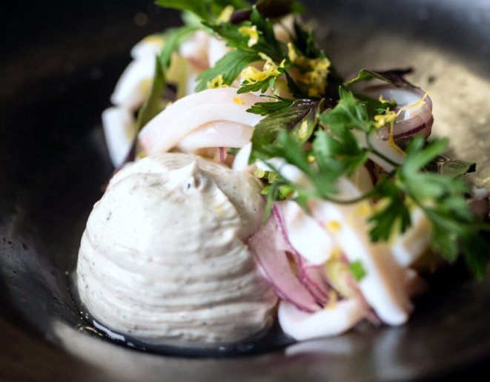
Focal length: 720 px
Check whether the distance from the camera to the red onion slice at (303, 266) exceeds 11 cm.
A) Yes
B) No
A
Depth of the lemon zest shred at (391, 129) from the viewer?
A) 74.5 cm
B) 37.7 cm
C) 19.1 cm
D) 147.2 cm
C
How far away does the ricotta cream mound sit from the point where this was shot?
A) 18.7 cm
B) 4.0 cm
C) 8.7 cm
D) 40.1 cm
A
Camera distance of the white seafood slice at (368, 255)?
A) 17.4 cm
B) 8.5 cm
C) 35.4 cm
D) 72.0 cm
A
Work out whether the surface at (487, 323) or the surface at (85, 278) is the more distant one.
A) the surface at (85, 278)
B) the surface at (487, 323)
A
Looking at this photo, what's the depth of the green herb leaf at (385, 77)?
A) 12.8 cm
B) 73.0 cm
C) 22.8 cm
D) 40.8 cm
C
